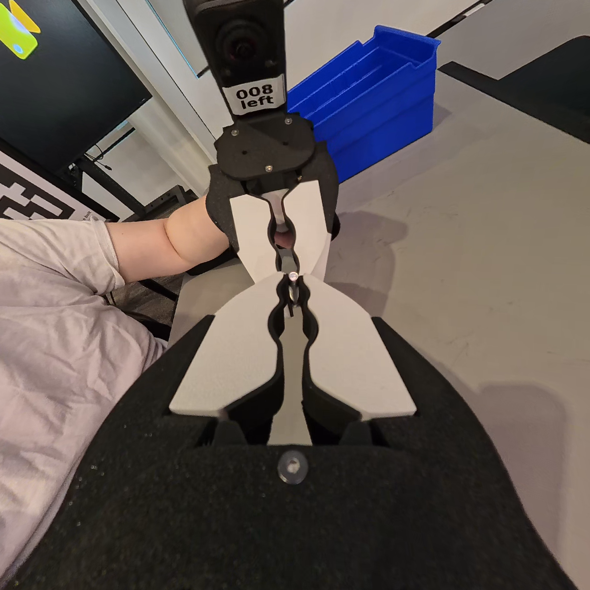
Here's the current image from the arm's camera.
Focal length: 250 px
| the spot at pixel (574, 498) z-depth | 14 centimetres |
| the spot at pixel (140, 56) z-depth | 184 centimetres |
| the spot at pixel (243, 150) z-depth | 18 centimetres |
